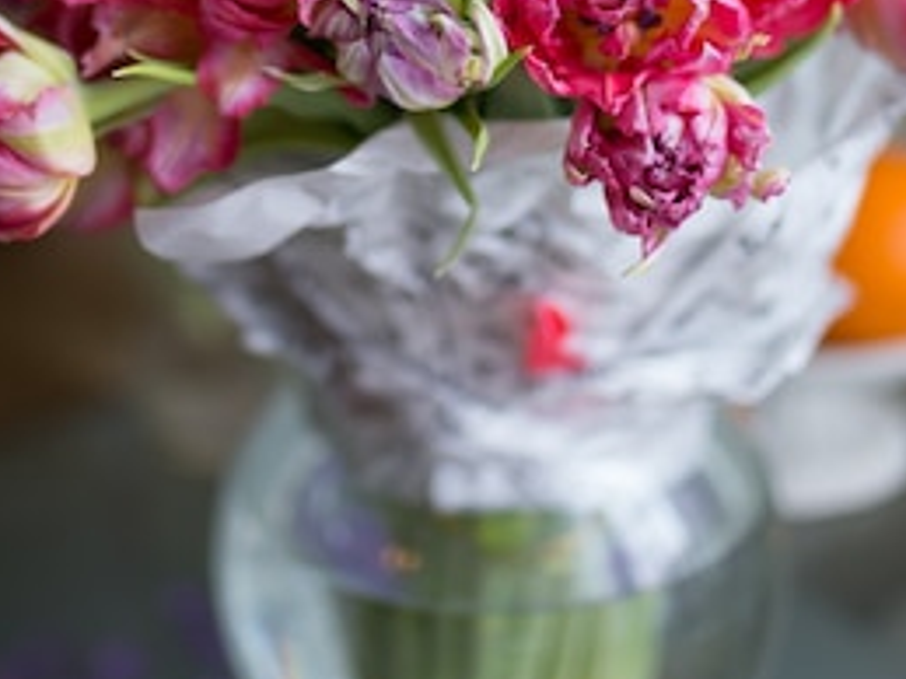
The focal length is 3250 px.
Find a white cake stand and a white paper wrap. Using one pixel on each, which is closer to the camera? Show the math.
White cake stand: pixel (869, 383), depth ~ 124.8 cm
White paper wrap: pixel (529, 246), depth ~ 92.6 cm
Comparison: 92.6 < 124.8
Closer: white paper wrap
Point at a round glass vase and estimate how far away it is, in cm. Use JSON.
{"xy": [494, 635], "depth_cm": 100.0}
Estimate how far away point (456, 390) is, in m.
0.962
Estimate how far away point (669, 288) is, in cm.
94.2
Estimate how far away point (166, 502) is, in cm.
129.1
